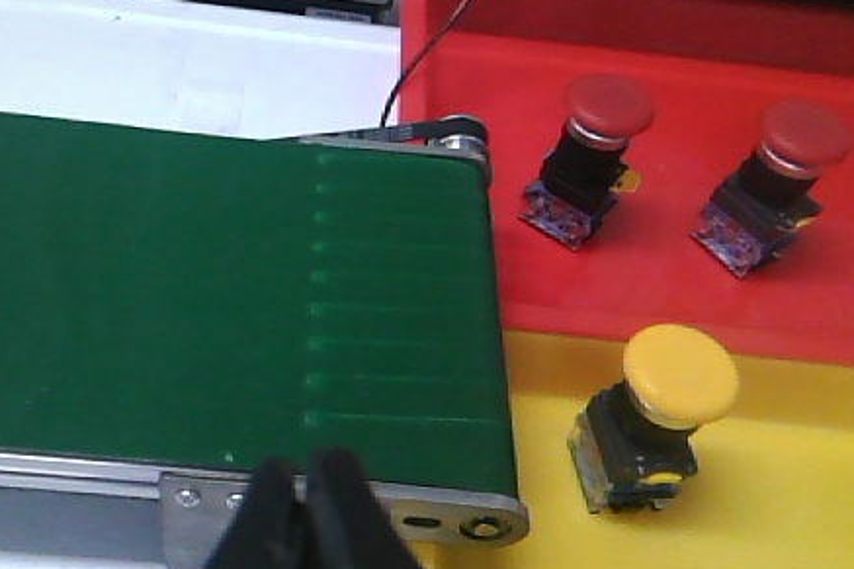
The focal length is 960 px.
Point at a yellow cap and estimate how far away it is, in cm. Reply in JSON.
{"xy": [679, 372], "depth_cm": 31.7}
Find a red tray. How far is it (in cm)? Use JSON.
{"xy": [718, 53], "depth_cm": 55.2}
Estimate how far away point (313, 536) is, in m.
0.092
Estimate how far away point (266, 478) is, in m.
0.103
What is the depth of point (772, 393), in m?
0.391
